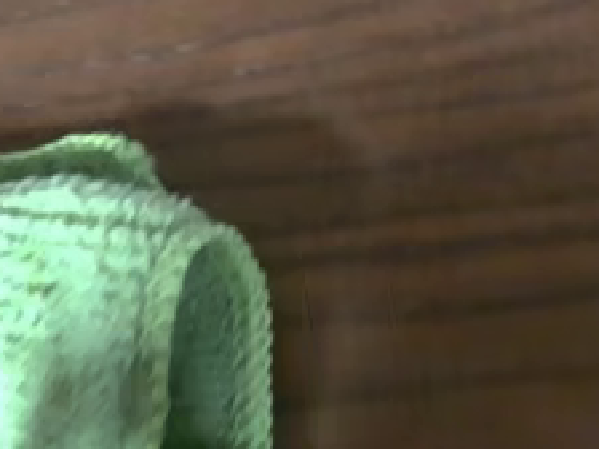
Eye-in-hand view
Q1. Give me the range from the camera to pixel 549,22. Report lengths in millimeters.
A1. Maybe 128 mm.

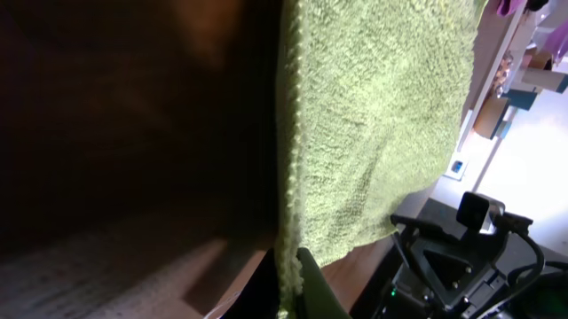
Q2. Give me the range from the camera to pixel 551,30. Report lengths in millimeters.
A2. Maybe 1012 mm.

